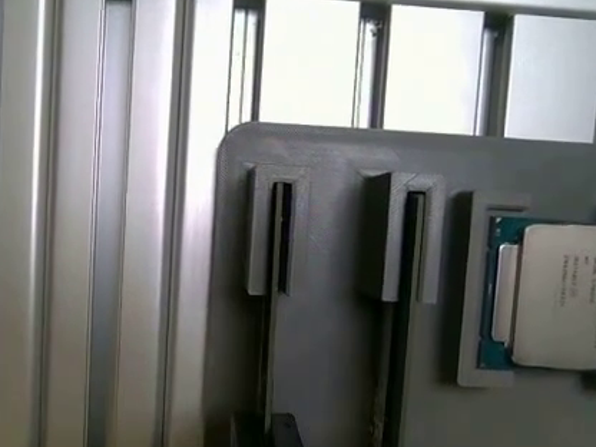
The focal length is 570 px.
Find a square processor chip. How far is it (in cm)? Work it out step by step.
Position in the image: (569, 287)
Edges: (567, 369), (575, 223)
Apparent size = sqrt((575 - 567)**2 + (369 - 223)**2) = 146 px
Actual size ~ 4.3 cm
Distance from the camera = focal length * actual size / apparent size = 570 * 4.3 / 146 = 16.8 cm
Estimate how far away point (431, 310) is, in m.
0.174
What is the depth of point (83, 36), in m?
0.174
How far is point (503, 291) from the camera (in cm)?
16.2
